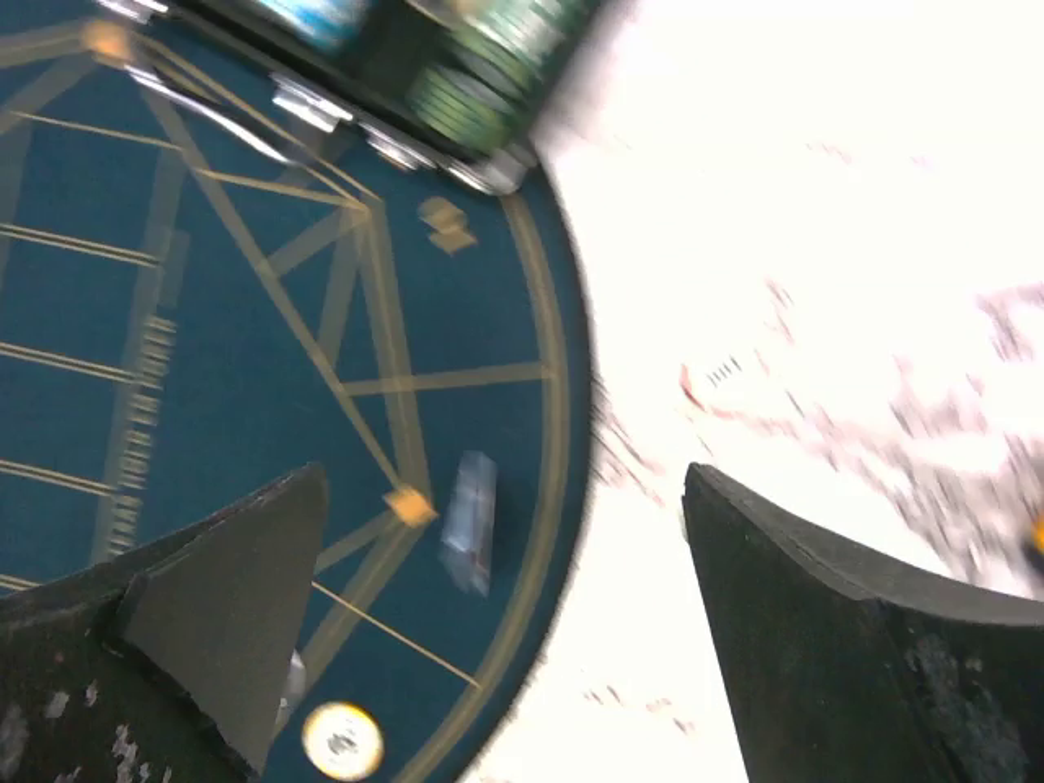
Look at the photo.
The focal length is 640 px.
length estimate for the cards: 7 cm
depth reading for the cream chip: 34 cm
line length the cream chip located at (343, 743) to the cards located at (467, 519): 14 cm
